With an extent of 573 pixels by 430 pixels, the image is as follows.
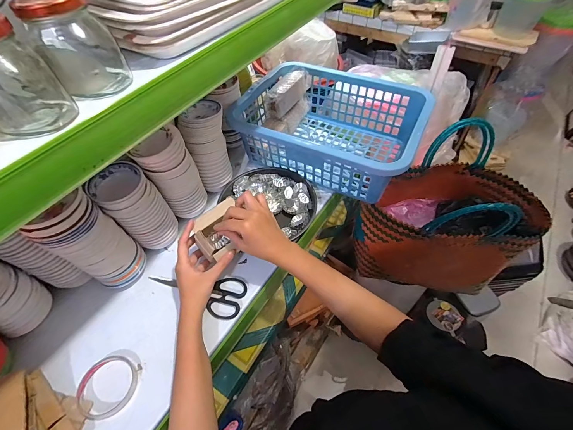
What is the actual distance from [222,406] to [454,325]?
0.85 m

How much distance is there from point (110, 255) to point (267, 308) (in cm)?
34.7

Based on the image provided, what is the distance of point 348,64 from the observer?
2175 mm

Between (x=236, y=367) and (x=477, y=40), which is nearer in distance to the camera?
(x=236, y=367)

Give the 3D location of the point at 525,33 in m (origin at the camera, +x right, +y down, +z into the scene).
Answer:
(1.258, -0.954, 1.475)

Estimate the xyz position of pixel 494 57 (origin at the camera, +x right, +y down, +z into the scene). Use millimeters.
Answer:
(1141, -865, 1535)

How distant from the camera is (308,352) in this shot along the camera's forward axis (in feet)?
3.74

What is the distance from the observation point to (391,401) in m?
0.57

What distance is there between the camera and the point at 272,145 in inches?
24.97

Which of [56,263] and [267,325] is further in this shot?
[267,325]

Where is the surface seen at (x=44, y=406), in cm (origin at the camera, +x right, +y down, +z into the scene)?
(-35.3, 27.8, 41.3)

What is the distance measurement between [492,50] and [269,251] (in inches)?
71.86

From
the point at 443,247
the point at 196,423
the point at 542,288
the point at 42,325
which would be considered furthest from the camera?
the point at 542,288

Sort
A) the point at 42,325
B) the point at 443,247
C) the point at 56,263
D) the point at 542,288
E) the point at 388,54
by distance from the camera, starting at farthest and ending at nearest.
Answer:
the point at 388,54, the point at 542,288, the point at 443,247, the point at 42,325, the point at 56,263

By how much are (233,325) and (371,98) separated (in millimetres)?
634

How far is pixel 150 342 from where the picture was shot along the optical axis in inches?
19.22

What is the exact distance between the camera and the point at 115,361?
1.529ft

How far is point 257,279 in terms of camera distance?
0.55 m

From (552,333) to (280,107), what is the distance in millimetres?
1640

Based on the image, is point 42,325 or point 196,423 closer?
point 196,423

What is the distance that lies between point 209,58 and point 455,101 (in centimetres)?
83.0

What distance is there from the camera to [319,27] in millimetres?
1053

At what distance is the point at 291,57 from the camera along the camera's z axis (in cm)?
110.5
